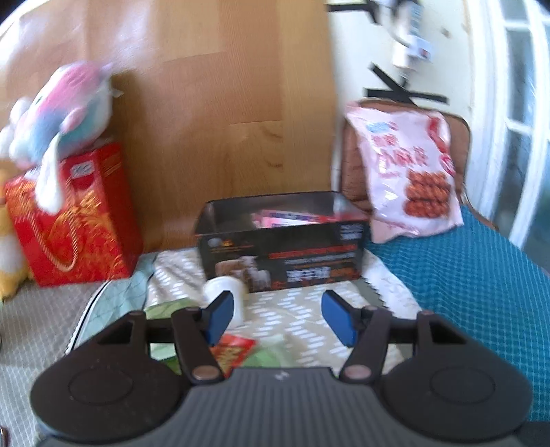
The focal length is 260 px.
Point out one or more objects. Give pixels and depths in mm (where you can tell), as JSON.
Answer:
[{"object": "red gift box", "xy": [76, 220], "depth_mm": 271}, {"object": "open black tin box", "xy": [282, 261], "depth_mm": 290}, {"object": "red wrapper", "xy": [234, 351], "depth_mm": 207}, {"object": "plush toy", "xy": [62, 113]}, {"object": "teal blanket", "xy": [464, 282], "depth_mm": 281}]

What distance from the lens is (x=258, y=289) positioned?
0.992 feet

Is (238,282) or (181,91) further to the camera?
(181,91)

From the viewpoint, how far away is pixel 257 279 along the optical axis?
11.68 inches

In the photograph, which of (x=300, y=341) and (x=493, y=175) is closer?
(x=300, y=341)

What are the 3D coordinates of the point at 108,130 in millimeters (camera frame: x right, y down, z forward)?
(-279, -171, 317)

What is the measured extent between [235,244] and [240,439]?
244 mm

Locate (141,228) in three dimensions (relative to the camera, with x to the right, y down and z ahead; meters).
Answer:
(-0.248, -0.014, 0.406)

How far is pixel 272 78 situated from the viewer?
0.335 m

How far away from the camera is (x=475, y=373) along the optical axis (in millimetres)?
45

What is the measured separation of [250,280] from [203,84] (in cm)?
29.1

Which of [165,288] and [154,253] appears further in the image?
[154,253]

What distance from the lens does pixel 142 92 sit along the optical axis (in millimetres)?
306

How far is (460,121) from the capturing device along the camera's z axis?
447 millimetres

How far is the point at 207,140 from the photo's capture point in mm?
368

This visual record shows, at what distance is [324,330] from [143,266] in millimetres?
281

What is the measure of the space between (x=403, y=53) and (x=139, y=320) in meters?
0.513

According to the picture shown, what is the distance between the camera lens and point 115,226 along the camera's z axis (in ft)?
0.990
